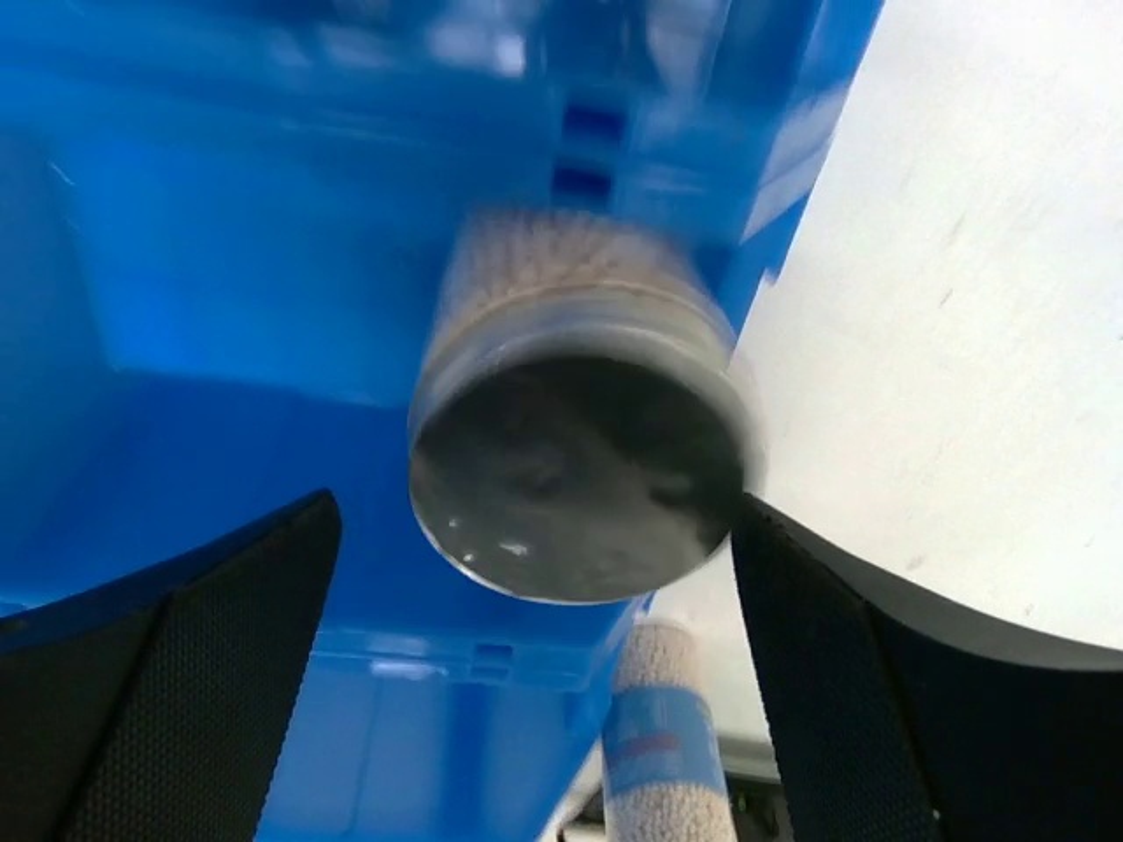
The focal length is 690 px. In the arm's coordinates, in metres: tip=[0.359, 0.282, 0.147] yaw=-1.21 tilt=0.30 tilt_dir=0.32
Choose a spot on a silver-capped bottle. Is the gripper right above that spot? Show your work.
Silver-capped bottle: at (576, 458)
Where the gripper would land: (532, 507)
Offset right in the picture ~ 0.008 m
Offset up in the picture ~ 0.031 m
Picture right, in the arm's axes = (cos(yaw), sin(yaw)) = (cos(-1.21), sin(-1.21)) = (0.353, -0.936)
Picture up, in the arm's axes = (-sin(yaw), cos(yaw)) = (0.936, 0.353)
Move = offset right * picture right + offset up * picture up = 0.008 * (0.353, -0.936) + 0.031 * (0.936, 0.353) = (0.032, 0.003) m
Goal = tip + move = (0.359, 0.282) + (0.032, 0.003) = (0.391, 0.285) m
Length of the move = sqrt(0.032**2 + 0.003**2) = 0.032 m
Lined up (within 0.02 m)? 0.032 >= 0.02, so no
